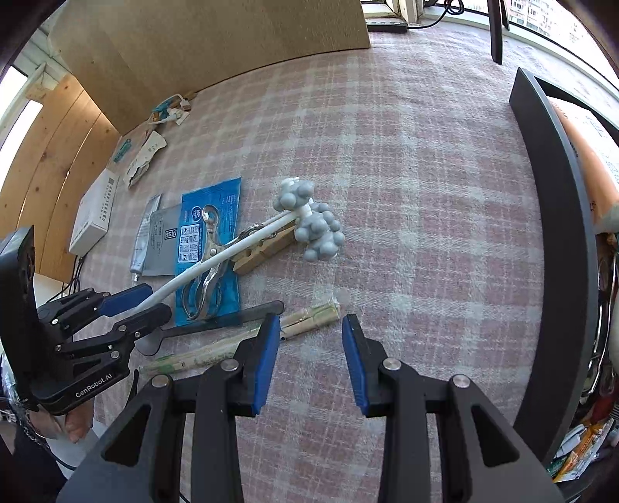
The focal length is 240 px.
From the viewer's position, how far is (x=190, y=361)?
163 millimetres

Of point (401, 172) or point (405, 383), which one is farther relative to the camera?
point (401, 172)

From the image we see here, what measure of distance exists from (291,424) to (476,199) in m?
0.195

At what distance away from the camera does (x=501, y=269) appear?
0.374 ft

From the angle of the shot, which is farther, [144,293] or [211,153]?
[211,153]

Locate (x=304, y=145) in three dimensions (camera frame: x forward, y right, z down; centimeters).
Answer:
(18.2, -0.5, -9.3)

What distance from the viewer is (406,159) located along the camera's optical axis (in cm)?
15.2

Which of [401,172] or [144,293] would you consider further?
[144,293]

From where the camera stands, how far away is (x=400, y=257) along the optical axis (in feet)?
0.453

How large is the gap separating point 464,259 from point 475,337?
0.048 meters

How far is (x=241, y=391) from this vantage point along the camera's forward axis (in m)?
0.065

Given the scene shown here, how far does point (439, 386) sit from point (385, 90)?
0.755 ft

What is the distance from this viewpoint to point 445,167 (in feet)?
0.463

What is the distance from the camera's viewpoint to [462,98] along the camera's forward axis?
0.148 metres

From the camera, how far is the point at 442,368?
113 millimetres

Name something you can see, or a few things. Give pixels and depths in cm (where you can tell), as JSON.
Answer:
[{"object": "massager", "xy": [313, 228], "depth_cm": 11.8}, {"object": "black tray", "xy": [557, 231]}, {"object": "wooden clothespin", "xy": [263, 252], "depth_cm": 15.6}]

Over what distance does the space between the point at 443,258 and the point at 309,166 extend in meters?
0.117

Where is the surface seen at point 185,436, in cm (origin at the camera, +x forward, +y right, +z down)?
(15.3, -11.7, 16.8)
